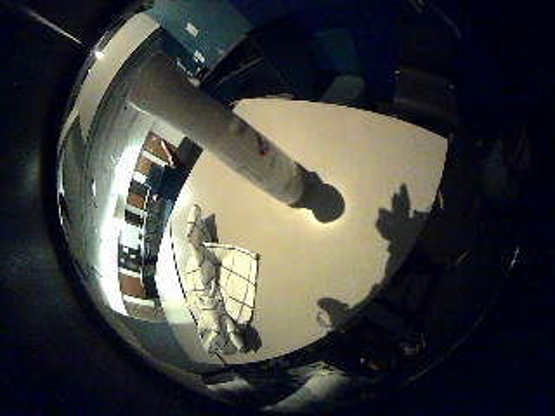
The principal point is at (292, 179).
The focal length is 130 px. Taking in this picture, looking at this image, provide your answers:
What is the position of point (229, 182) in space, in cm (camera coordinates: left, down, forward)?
(19.1, 2.0, 36.0)

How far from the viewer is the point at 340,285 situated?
0.463 ft

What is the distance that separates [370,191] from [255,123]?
1.336 ft

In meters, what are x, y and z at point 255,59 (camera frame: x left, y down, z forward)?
(0.316, -0.947, 0.802)

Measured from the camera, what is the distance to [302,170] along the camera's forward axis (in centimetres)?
25.1

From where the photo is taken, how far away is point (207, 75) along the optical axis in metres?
1.247

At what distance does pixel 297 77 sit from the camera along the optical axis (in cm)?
93.7

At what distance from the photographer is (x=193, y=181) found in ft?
1.789

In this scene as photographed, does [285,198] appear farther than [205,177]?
No

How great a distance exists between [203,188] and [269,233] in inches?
15.10

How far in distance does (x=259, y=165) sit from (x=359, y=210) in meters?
0.152

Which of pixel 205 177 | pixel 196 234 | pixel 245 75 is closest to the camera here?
pixel 196 234

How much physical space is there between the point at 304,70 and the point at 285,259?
1.325 m

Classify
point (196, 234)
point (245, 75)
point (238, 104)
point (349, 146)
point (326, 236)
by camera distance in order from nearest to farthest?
point (326, 236) → point (349, 146) → point (196, 234) → point (238, 104) → point (245, 75)

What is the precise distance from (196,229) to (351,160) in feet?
1.276

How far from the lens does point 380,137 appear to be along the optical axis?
0.198 meters

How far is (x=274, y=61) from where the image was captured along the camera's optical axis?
0.742m

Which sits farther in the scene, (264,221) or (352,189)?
(264,221)

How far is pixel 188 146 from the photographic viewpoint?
11.328 ft

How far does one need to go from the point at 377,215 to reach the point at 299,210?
125 millimetres

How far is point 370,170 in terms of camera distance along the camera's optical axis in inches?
7.40

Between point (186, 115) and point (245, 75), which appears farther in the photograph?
point (245, 75)

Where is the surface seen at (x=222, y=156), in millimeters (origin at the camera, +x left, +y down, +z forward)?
(76, -20, 126)
